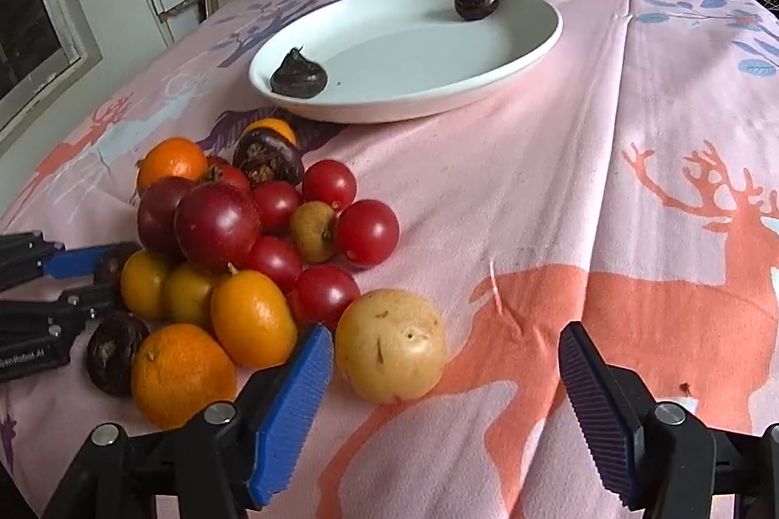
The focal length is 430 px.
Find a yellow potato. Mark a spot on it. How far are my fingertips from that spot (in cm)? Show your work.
Where the fingertips would meet: at (451, 338), depth ≈ 12.9 cm
Yellow potato: at (390, 346), depth ≈ 13.4 cm
Forward = object depth − fingertip depth = 13.4 − 12.9 = 0.5 cm
Right of the fingertips ≈ -2.0 cm
Down from the fingertips ≈ 0.4 cm
Straight-line distance = √(forward² + right² + down²) = √(0.5² + (-2.0)² + 0.4²) = 2.1 cm
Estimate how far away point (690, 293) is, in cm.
15.8
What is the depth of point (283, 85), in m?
0.284
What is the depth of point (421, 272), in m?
0.188
